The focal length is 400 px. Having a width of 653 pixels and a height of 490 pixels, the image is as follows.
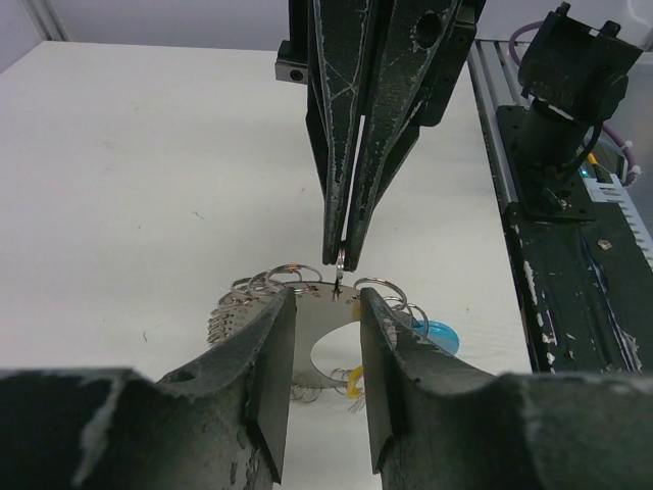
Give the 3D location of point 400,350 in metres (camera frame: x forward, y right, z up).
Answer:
(0.087, 0.015, -0.023)

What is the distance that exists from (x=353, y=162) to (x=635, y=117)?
1.855ft

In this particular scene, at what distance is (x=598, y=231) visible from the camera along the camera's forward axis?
0.384m

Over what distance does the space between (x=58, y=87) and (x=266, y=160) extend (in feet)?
1.200

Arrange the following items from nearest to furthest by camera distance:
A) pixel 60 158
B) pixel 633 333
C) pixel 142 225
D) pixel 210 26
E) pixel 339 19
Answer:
pixel 339 19
pixel 633 333
pixel 142 225
pixel 60 158
pixel 210 26

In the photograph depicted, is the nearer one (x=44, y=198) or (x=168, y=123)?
(x=44, y=198)

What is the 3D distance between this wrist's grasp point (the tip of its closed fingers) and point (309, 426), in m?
0.166

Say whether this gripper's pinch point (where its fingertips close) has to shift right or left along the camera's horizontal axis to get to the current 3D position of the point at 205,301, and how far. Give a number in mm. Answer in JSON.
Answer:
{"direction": "left", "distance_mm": 106}

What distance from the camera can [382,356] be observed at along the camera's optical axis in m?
0.085

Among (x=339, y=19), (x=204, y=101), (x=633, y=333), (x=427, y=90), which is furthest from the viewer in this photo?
(x=204, y=101)

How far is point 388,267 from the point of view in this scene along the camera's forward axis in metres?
0.363

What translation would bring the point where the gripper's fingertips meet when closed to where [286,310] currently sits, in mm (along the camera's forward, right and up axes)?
(-32, -11, 0)

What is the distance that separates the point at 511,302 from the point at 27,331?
1.326ft

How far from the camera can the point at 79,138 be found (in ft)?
1.615

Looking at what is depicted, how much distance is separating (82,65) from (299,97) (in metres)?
0.359

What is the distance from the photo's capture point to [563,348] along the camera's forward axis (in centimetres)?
31.0

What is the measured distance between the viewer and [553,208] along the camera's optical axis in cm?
39.4

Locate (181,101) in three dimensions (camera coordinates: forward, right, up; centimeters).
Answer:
(54.5, -20.9, 19.6)

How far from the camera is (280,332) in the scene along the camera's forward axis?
10.0 cm

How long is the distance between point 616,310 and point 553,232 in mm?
92

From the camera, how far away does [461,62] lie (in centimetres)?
15.3

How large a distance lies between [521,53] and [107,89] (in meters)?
0.636

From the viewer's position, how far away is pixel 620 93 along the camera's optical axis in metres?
0.346

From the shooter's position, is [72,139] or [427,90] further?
[72,139]

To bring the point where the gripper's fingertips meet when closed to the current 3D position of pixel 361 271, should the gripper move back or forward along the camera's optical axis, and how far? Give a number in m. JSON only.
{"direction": "forward", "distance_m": 0.212}

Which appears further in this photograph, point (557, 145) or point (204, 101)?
point (204, 101)

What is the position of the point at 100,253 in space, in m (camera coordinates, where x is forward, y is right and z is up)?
(0.374, -0.220, -0.009)
